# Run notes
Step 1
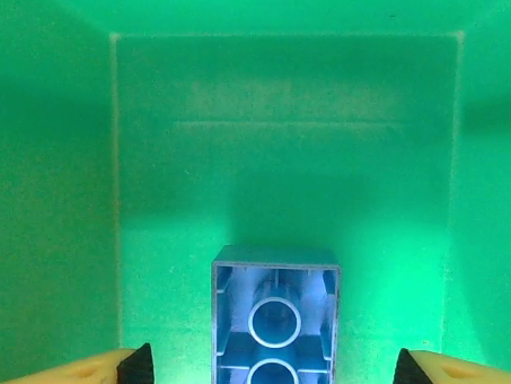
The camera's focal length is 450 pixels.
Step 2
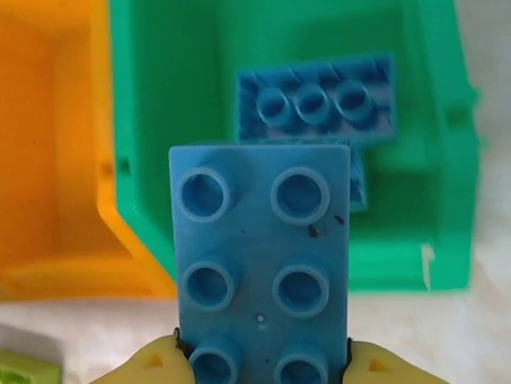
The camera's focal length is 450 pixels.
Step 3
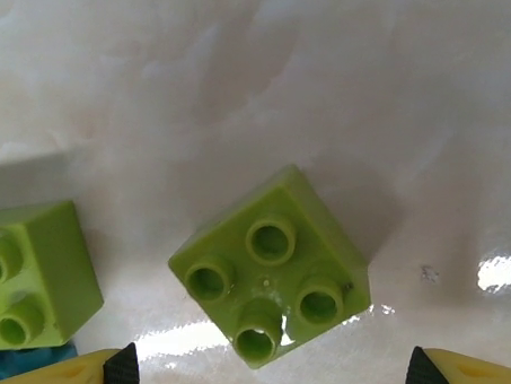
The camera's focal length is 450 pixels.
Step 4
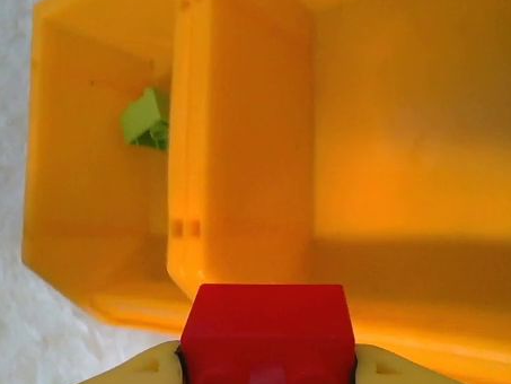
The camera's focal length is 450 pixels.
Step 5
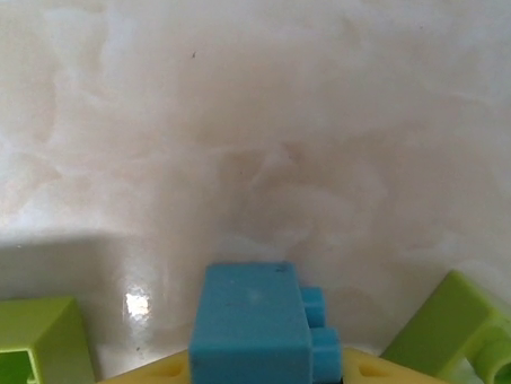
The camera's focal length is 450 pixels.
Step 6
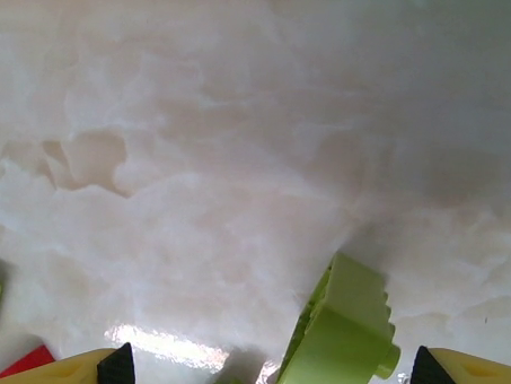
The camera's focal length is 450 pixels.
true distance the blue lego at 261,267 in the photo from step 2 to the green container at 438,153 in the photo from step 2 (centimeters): 8.6
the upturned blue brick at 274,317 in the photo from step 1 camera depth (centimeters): 12.4
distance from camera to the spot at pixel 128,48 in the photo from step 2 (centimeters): 17.1
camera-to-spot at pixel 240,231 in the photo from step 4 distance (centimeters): 16.8
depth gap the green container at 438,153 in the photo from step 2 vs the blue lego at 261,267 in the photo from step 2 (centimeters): 6.0
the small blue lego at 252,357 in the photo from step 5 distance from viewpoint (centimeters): 6.7
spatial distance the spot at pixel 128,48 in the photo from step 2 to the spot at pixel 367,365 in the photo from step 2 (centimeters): 14.3
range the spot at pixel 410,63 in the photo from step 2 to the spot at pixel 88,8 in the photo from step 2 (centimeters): 19.1
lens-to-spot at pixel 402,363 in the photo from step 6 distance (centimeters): 16.7
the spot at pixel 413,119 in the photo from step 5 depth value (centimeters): 9.0
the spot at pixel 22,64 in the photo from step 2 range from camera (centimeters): 27.3
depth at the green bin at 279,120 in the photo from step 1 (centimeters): 13.8
